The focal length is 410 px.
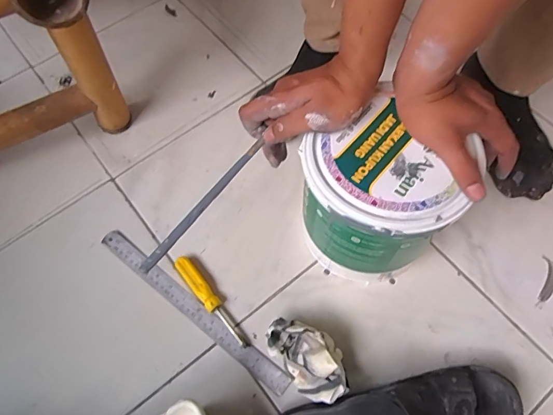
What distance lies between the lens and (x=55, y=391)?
51.8 cm

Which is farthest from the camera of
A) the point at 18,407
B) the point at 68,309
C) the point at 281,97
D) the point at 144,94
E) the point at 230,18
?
the point at 230,18

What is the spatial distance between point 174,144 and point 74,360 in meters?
0.34

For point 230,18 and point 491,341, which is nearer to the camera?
point 491,341

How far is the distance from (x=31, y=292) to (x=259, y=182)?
0.35 metres

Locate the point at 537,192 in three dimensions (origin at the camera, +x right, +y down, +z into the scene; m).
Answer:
(0.379, -0.021, 0.596)

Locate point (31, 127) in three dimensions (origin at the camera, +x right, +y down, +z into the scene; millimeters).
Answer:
(-353, -115, 590)

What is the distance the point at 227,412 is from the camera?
1.628 ft

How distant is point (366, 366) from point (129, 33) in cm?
70.1

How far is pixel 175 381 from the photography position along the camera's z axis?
0.51 m

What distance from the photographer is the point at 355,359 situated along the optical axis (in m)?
0.52

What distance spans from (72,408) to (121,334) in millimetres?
101

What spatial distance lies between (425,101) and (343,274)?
0.862ft

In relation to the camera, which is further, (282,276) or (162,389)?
(282,276)

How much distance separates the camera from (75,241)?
60.6cm

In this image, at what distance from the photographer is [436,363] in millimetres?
514

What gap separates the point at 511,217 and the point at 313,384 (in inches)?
15.33

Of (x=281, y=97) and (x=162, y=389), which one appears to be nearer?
(x=281, y=97)

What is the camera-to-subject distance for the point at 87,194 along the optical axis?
635 millimetres

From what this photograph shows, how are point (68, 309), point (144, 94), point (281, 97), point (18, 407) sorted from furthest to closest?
1. point (144, 94)
2. point (68, 309)
3. point (18, 407)
4. point (281, 97)

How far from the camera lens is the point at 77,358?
1.784 ft

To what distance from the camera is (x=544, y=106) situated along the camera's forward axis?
707 millimetres

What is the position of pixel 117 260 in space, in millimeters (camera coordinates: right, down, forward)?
(-234, 78, 605)
